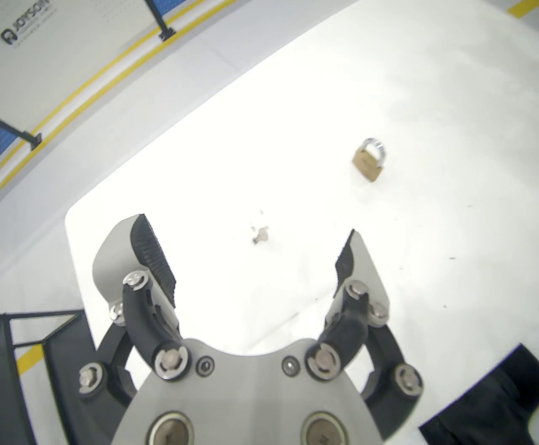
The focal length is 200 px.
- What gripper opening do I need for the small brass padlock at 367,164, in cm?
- Around 4.1 cm across.
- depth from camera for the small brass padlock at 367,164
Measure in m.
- Approximately 0.269 m.
